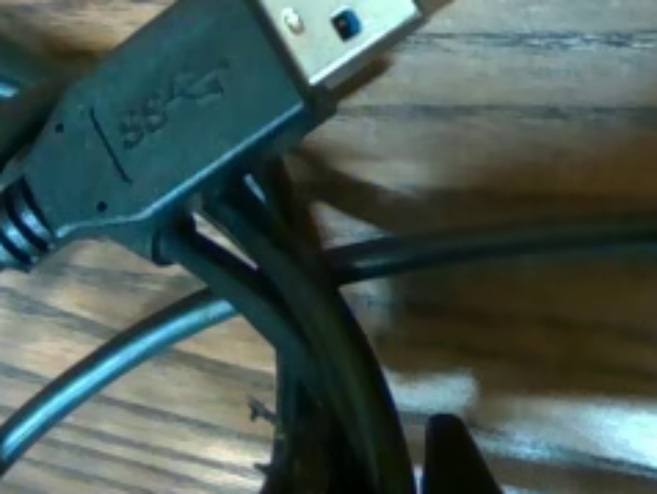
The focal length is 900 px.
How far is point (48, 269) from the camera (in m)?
0.122
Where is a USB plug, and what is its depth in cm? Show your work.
Position in the image: (321, 9)
Endpoints: (135, 30), (249, 169)
Size in pixels = sqrt((249 - 135)**2 + (169 - 30)**2) = 180 px
Physical size ~ 1.7 cm
Distance = focal length * physical size / size in pixels = 900 * 1.7 / 180 = 8.5 cm
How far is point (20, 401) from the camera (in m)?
0.132
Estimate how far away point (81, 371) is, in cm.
11.5
